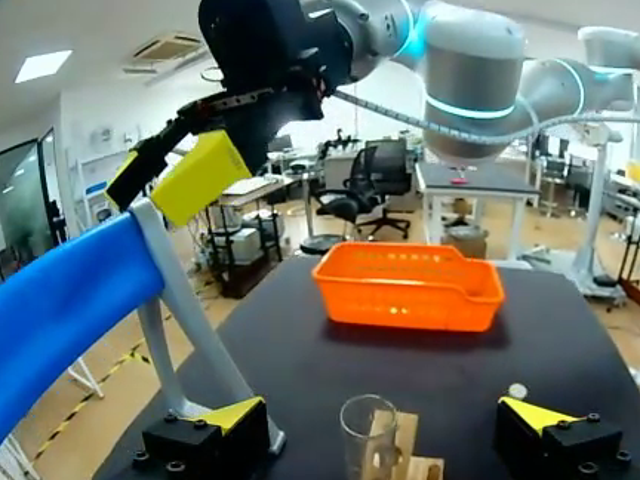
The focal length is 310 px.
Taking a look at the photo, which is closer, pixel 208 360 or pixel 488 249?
pixel 208 360

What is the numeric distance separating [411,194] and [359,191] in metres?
1.656

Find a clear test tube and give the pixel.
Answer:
[368,455]

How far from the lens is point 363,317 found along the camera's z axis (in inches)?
19.04

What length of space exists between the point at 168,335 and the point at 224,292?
585 mm

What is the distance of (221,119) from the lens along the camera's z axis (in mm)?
210

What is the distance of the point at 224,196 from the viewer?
2062mm

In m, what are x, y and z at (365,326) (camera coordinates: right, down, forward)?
(0.071, 0.138, 0.484)

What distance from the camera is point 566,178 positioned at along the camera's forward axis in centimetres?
341.5

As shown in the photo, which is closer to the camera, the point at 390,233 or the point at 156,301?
the point at 156,301

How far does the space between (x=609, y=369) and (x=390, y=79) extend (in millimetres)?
5244

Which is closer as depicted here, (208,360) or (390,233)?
(208,360)

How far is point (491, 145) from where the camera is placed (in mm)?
286

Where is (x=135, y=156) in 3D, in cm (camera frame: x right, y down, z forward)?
(-12.4, -5.9, 17.8)

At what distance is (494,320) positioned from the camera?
0.446 metres

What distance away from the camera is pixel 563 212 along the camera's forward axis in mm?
3664

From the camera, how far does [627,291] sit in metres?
1.527

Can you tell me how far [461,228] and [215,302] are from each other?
1940mm
